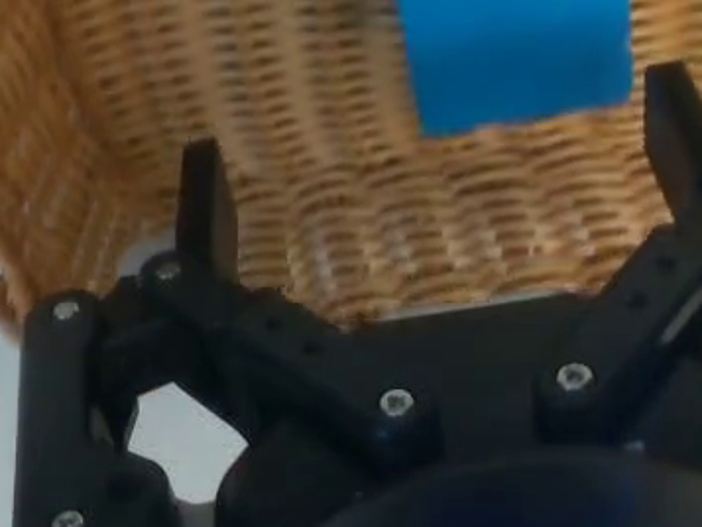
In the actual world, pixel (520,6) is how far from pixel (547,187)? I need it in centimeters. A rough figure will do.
9
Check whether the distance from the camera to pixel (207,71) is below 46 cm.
Yes
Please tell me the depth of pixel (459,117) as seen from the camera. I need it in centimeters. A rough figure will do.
29
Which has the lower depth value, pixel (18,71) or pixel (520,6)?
pixel (520,6)
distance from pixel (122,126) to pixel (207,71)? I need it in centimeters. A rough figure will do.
3
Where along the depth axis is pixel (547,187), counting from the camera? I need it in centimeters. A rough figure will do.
35
